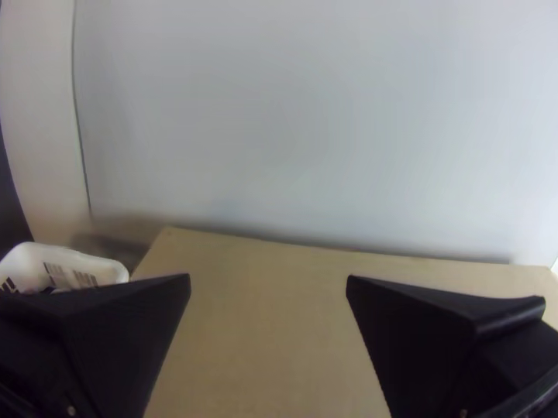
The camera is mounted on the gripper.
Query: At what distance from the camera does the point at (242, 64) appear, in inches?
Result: 19.1
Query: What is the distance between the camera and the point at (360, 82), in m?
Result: 0.483
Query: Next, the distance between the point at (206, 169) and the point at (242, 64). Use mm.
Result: 262
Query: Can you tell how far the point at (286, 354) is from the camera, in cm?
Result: 34.4
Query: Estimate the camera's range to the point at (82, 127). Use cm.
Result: 59.0
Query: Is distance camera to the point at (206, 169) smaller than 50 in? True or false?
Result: True
